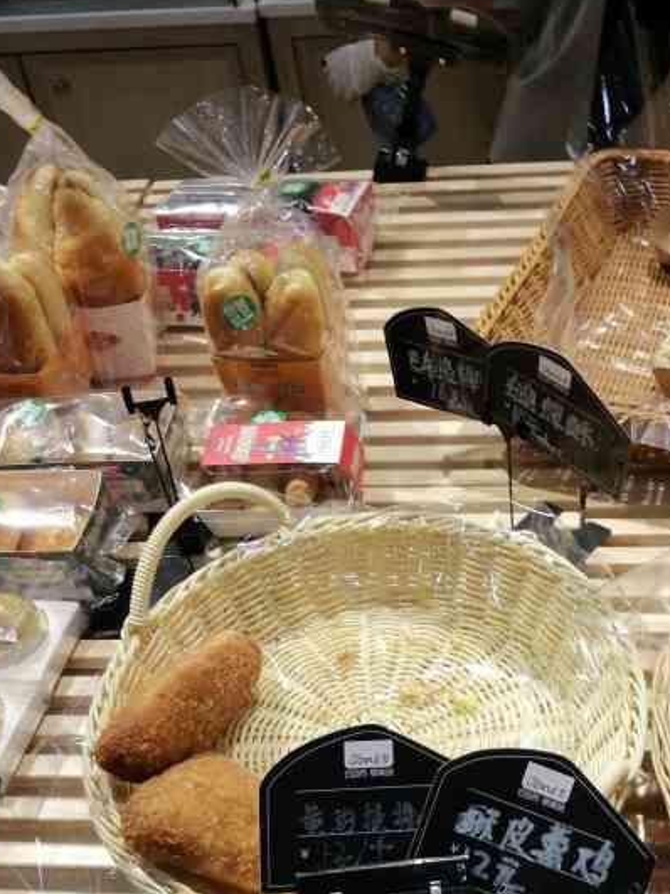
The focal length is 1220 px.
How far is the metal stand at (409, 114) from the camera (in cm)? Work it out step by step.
Edges: (409, 57), (405, 183)
Physical size ~ 14.3 cm
Size in the image = sqrt((409 - 405)**2 + (183 - 57)**2) = 126 px
Distance = focal length * physical size / size in the image = 1220 * 14.3 / 126 = 138.5 cm
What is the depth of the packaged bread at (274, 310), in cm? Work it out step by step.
Edges: (276, 204), (276, 411)
Physical size ~ 18.4 cm
Size in the image = 411 - 204 = 207 px
Distance = focal length * physical size / size in the image = 1220 * 18.4 / 207 = 108.4 cm
